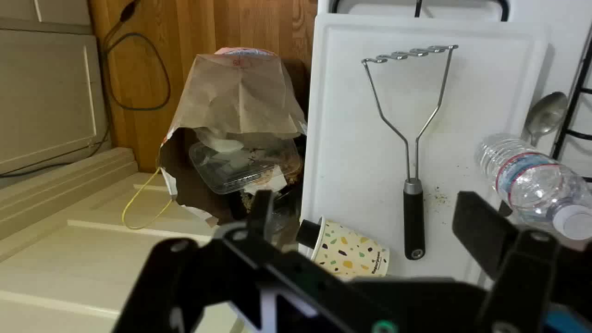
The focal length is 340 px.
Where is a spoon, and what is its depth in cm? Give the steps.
Location: (547, 111)
Endpoints: (534, 105), (555, 127)
Size in pixels = √((555 - 534)² + (127 - 105)²) = 30 px
Real size ≈ 3.9 cm
Distance = focal length · real size / size in pixels = 340 · 3.9 / 30 = 44.2 cm
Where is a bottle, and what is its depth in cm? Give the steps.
Location: (541, 188)
Endpoints: (519, 216), (553, 160)
Size in pixels = √((553 - 519)² + (216 - 160)²) = 66 px
Real size ≈ 6.3 cm
Distance = focal length · real size / size in pixels = 340 · 6.3 / 66 = 32.5 cm
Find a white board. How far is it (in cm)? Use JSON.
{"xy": [354, 167], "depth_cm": 50.8}
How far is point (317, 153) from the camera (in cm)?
51.6
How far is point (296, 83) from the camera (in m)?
1.339
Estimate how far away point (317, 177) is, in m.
0.529
